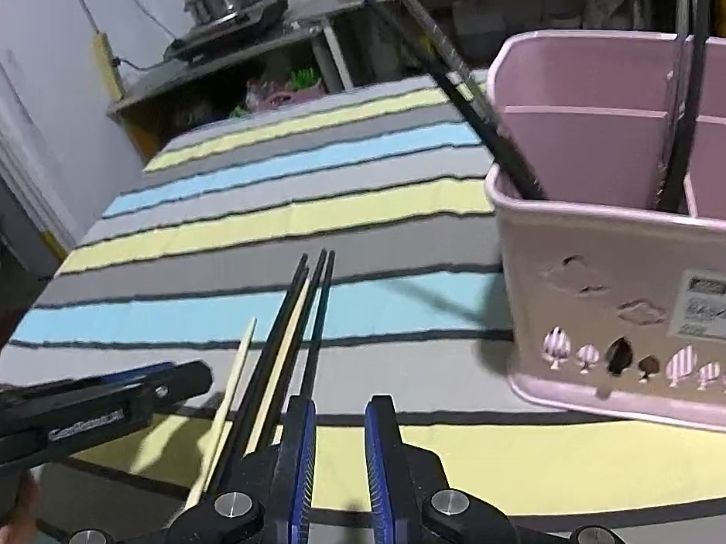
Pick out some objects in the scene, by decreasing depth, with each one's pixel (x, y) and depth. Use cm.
1. black chopstick: [279, 390], 26.4 cm
2. light wooden chopstick: [210, 447], 25.2 cm
3. black chopstick: [234, 448], 24.3 cm

